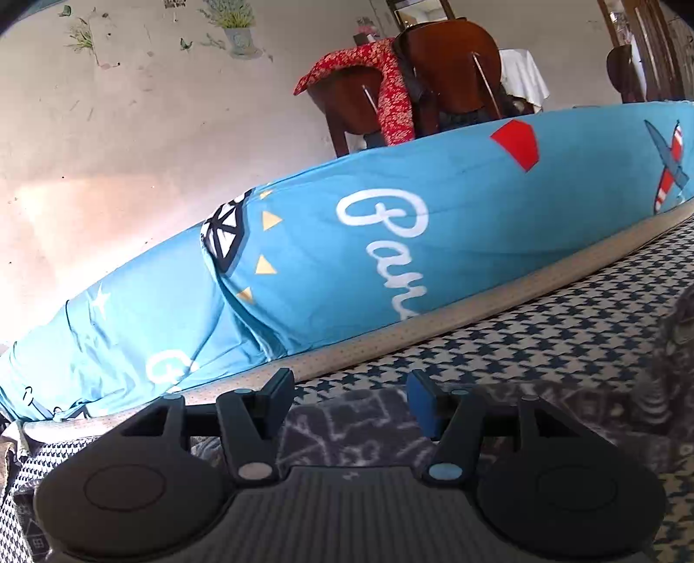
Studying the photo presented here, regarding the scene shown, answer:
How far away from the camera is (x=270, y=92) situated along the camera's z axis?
3.767 ft

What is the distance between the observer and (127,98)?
696 millimetres

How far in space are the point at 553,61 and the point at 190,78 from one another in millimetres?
3087

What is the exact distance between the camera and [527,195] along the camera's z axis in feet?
0.964

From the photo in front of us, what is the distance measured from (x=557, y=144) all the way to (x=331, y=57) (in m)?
0.924

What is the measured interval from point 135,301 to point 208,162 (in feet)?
2.789

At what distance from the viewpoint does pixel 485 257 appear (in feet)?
1.012

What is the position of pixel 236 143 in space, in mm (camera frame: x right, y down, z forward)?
(-423, -591, 1056)

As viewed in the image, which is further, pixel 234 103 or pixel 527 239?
pixel 234 103

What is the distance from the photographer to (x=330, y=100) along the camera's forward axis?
3.740 feet

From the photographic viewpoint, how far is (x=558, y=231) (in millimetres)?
300

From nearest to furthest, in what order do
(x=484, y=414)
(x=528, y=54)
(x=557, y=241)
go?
(x=484, y=414) < (x=557, y=241) < (x=528, y=54)

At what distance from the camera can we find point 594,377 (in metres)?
0.193

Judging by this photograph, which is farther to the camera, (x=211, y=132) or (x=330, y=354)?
(x=211, y=132)

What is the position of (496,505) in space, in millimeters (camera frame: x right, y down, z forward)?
(26, 36, 44)

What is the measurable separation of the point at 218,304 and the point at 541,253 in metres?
0.351

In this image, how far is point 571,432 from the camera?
0.062m
